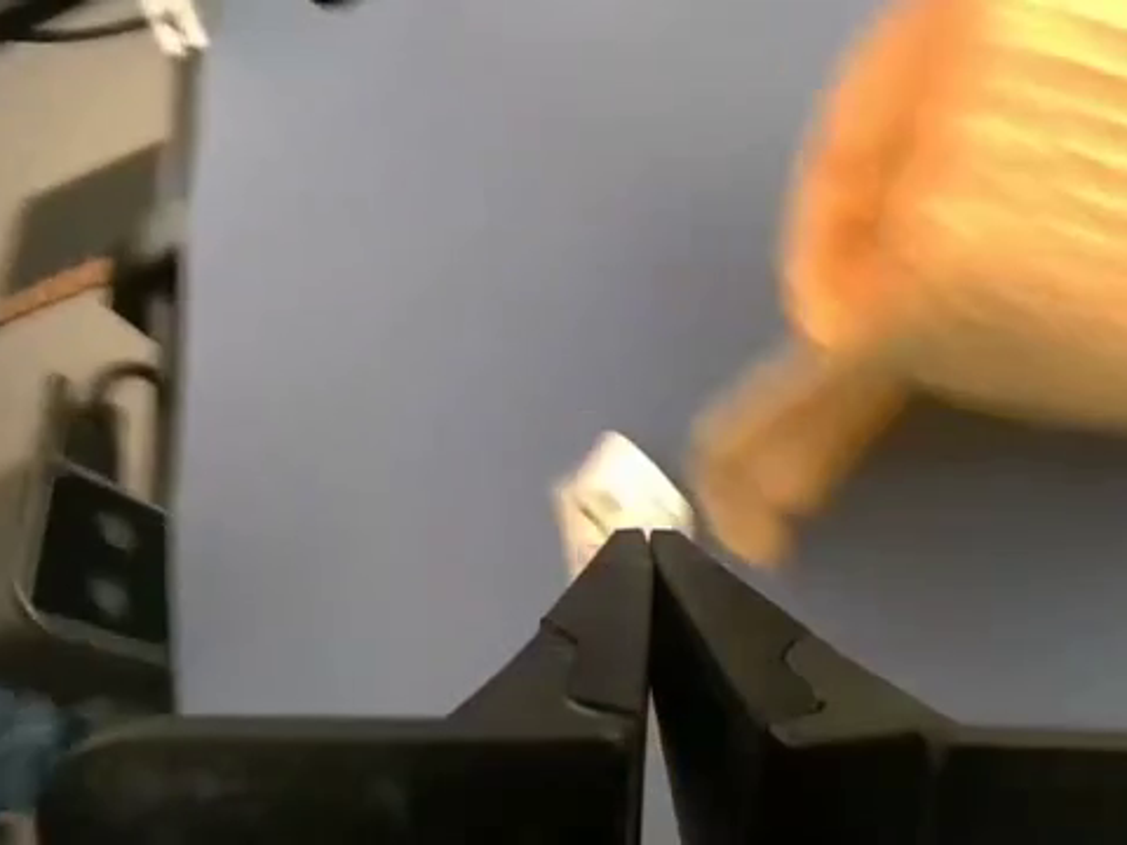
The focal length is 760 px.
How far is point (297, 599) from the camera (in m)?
0.197
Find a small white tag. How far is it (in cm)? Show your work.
Position in the image: (616, 494)
Edges: (558, 516), (666, 477)
Apparent size = sqrt((666 - 558)^2 + (516 - 477)^2) = 115 px
Physical size ≈ 2.9 cm
Depth = focal length * physical size / apparent size = 760 * 2.9 / 115 = 19.2 cm
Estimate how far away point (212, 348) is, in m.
0.252
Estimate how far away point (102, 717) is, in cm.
19.4
